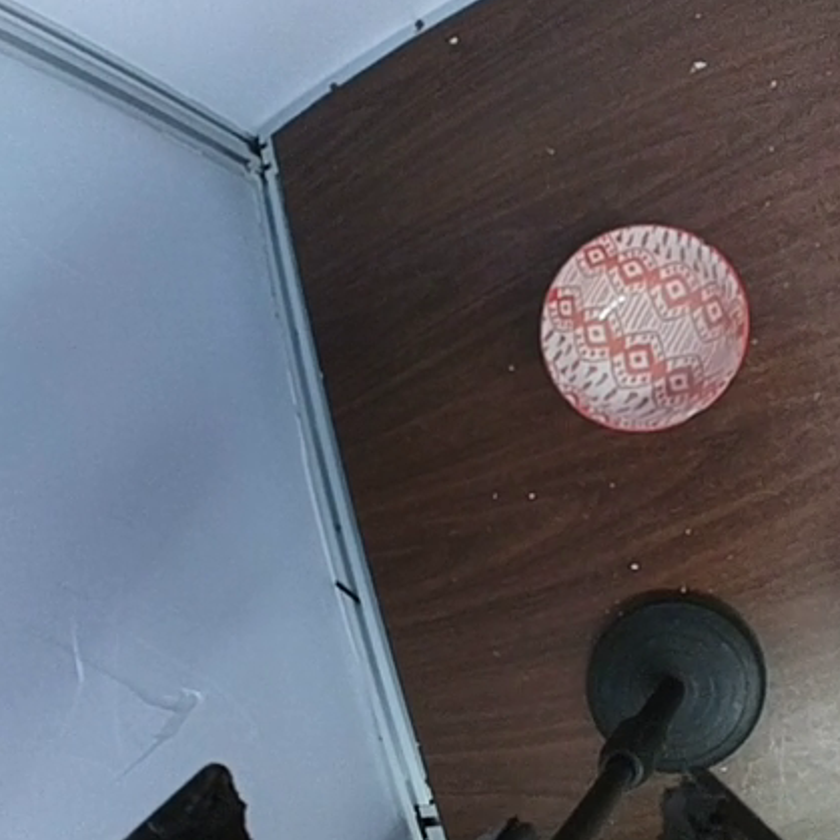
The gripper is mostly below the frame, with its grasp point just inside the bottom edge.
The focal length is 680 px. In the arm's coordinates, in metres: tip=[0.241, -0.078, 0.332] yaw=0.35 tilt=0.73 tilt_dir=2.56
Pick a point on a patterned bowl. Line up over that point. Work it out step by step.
Patterned bowl: at (644, 325)
Going straight down, the gripper lands at: (704, 620)
Error right in the picture ≈ -0.030 m
Error up in the picture ≈ 0.177 m
Picture right, in the arm's axes = (cos(yaw), sin(yaw)) = (cos(0.35), sin(0.35)) = (0.939, 0.343)
Picture up, in the arm's axes = (-sin(yaw), cos(yaw)) = (-0.343, 0.939)
Move = error right × picture right + error up × picture up = -0.030 × (0.939, 0.343) + 0.177 × (-0.343, 0.939) = (-0.089, 0.156) m
Target = tip + move = (0.241, -0.078) + (-0.089, 0.156) = (0.152, 0.078) m
Distance to move = √((-0.089)² + 0.156²) = 0.180 m
Lined up already (within 0.02 m)? 0.180 ≥ 0.02, so no
